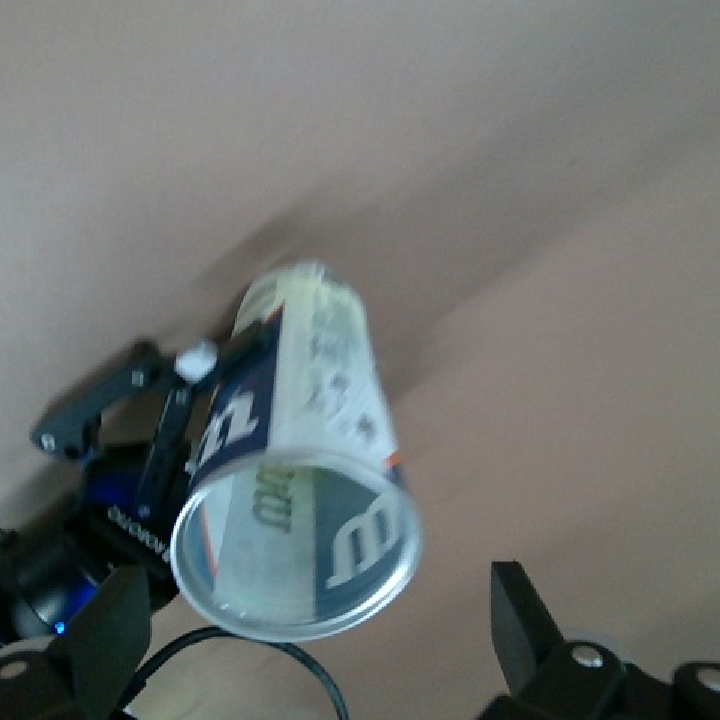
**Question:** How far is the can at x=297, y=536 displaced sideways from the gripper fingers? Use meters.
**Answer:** left: 0.015 m

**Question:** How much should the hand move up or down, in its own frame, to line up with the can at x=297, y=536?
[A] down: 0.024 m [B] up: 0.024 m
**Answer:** A

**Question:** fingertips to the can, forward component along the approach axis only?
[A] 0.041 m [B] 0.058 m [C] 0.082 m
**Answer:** C

